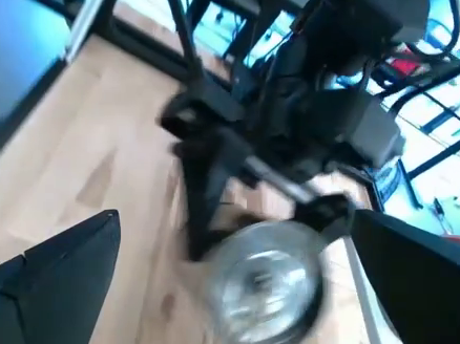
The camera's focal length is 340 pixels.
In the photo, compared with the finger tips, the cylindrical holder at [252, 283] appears lower.
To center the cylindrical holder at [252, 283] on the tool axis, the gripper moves 0.011m to the right and 0.065m down.
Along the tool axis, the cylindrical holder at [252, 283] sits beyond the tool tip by 0.047m.
